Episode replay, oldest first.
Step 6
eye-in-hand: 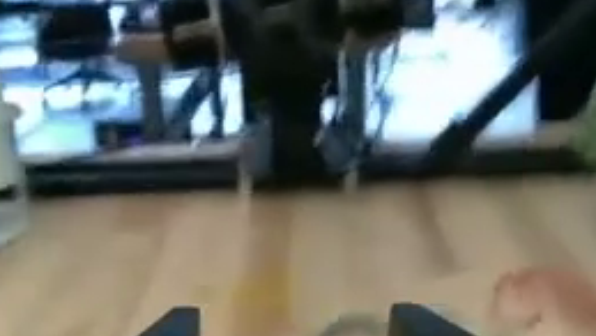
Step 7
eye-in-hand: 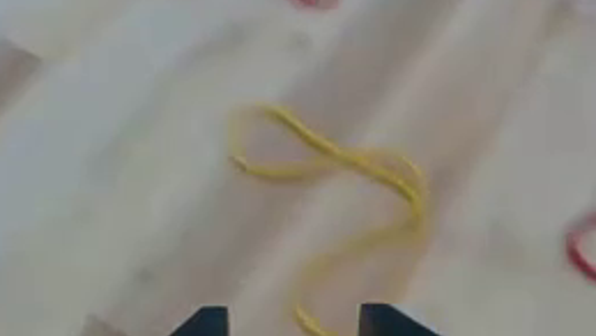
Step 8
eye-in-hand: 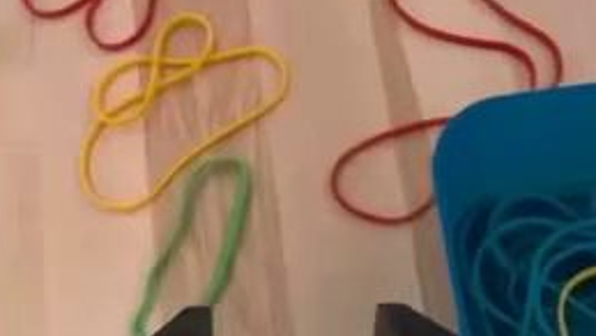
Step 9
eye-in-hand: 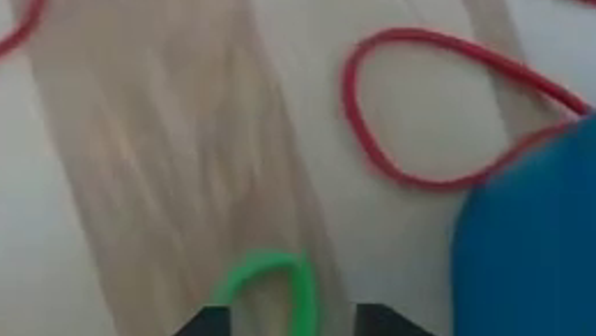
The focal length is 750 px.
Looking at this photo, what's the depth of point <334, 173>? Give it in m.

0.155

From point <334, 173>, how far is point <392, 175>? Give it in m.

0.012

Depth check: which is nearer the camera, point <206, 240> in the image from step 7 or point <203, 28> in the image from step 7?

point <206, 240> in the image from step 7

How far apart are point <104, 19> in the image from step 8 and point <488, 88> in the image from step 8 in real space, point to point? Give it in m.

0.150

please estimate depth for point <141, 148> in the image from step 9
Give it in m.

0.147

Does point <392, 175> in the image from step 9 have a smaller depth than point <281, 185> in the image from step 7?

Yes.

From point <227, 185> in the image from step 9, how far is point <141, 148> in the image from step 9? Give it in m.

0.018

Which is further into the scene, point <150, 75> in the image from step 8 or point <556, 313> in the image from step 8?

point <150, 75> in the image from step 8

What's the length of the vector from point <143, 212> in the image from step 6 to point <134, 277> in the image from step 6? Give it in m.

0.151

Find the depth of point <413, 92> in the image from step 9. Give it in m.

0.160

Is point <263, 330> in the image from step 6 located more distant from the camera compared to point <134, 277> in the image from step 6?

No.

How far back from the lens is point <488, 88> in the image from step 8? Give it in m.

0.271

